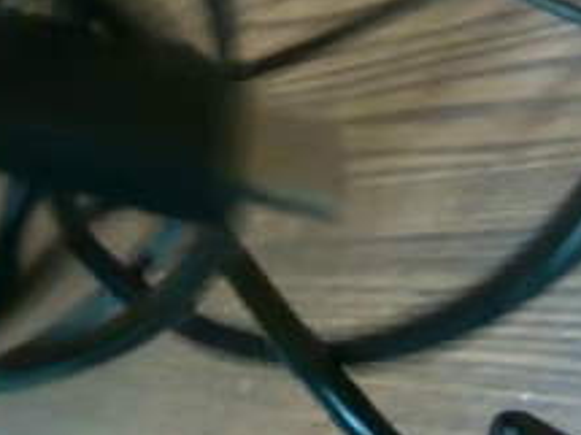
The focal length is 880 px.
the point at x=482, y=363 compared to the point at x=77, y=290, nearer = the point at x=482, y=363
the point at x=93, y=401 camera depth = 352 millimeters
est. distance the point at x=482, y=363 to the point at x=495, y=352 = 5 millimeters
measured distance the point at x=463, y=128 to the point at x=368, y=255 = 48 millimeters
